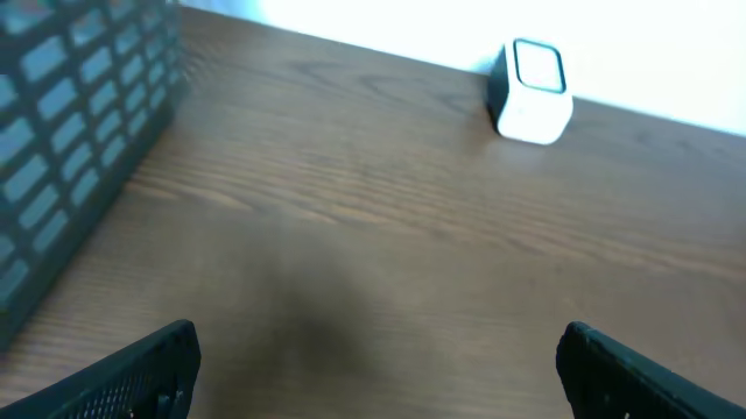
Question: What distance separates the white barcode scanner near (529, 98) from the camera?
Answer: From where the picture was taken, the white barcode scanner near (529, 98) is about 18.2 in away.

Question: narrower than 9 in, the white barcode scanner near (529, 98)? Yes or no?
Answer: Yes.

